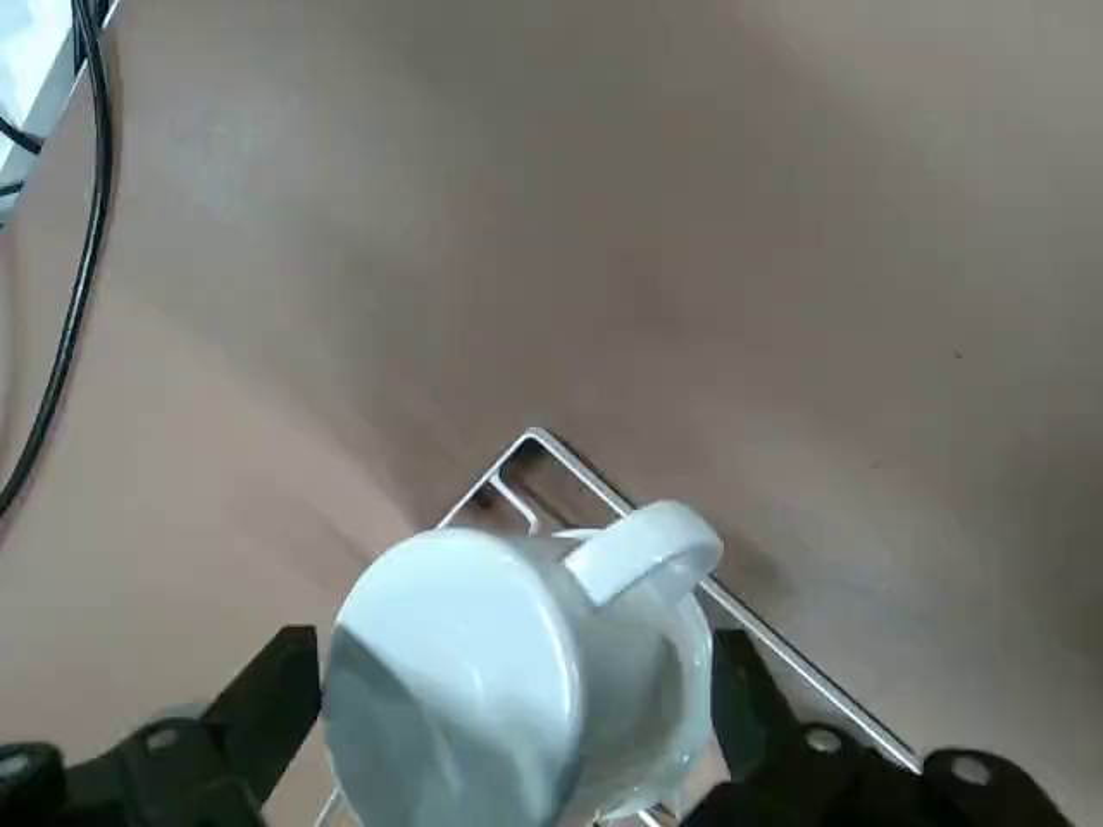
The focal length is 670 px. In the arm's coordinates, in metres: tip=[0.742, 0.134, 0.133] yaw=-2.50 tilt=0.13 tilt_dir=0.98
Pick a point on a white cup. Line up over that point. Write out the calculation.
White cup: pixel (519, 679)
Where the gripper would land: (518, 639)
Gap right in the image: about 0.006 m
Gap up in the image: about 0.010 m, ignoring height (the point only appears below the landing spot because of the viewpoint)
Image right, in the arm's axes = (cos(yaw), sin(yaw)) = (cos(-2.50), sin(-2.50)) = (-0.801, -0.598)
Image up, in the arm's axes = (-sin(yaw), cos(yaw)) = (0.598, -0.801)
Move = gap right * image right + gap up * image up = 0.006 * (-0.801, -0.598) + 0.010 * (0.598, -0.801) = (0.001, -0.012) m
New position = tip + move = (0.742, 0.134) + (0.001, -0.012) = (0.743, 0.122) m
Distance to move = sqrt(0.001^2 + (-0.012)^2) = 0.012 m
Lined up before moving (within 0.02 m)? 0.012 < 0.02, so yes
